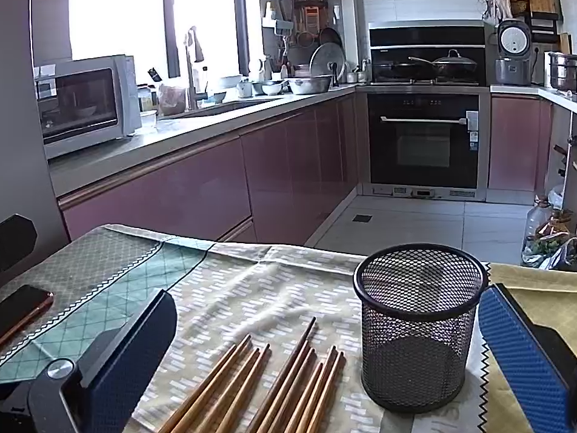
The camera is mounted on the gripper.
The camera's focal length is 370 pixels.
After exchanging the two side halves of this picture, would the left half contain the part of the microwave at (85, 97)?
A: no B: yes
A
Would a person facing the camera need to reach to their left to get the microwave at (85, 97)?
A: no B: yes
A
